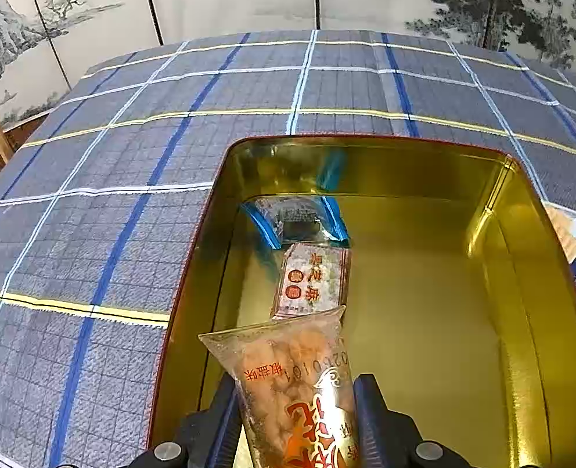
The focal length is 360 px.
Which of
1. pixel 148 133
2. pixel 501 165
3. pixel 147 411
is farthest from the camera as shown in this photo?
pixel 148 133

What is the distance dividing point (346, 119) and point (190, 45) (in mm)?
360

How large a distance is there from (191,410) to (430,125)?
0.959ft

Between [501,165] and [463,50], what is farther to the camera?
[463,50]

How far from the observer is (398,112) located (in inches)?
12.29

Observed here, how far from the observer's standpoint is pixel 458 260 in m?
0.198

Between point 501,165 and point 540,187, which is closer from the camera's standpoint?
point 501,165

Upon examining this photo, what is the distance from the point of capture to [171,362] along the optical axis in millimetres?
124

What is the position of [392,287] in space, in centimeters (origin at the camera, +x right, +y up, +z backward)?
(5.7, -2.8, -19.0)

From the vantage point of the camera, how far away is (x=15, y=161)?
356 mm

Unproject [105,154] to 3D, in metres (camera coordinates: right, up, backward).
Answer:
(-0.177, 0.083, -0.314)

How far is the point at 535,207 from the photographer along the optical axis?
0.531 feet

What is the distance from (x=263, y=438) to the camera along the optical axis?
97 millimetres

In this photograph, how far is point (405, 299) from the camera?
0.185 meters

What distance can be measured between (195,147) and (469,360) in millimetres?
261

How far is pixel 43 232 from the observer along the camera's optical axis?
252 millimetres

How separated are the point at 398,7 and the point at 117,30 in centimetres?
87.9

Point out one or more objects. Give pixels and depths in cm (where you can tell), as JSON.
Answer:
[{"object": "clear peanut-snack packet", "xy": [308, 444]}, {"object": "gold tin", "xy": [562, 362], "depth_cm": 12.4}]
